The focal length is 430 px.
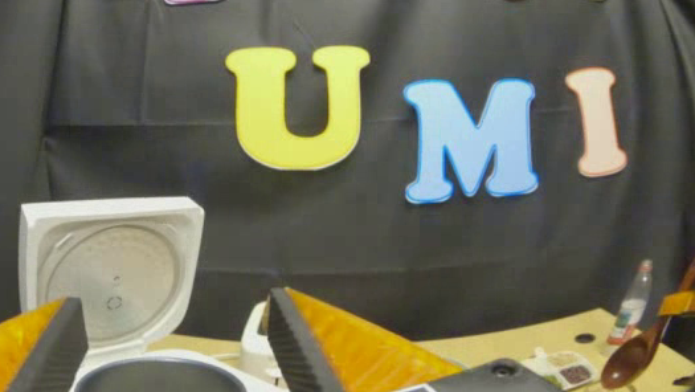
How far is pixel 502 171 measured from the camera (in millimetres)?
1054

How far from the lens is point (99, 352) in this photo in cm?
50.2

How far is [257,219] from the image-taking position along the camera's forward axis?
1.016 meters

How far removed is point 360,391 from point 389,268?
3.132 ft

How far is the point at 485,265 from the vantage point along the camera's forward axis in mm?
1052

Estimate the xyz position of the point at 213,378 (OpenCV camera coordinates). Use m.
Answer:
(-0.168, 0.323, 0.577)

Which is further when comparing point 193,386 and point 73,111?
point 73,111

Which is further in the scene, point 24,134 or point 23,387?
point 24,134

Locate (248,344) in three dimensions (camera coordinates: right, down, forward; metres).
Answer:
(-0.140, 0.286, 0.662)

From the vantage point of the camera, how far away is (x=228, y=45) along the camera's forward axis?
40.55 inches

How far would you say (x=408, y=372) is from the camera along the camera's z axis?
11.0cm

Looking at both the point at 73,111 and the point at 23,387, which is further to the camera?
the point at 73,111

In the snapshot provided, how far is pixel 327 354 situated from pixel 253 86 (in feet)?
3.277

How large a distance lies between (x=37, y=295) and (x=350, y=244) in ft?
2.389

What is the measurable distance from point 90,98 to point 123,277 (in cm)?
78.9

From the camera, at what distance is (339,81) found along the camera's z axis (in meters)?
1.031

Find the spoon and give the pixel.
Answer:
(642, 341)

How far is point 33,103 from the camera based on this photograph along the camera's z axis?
0.923 m
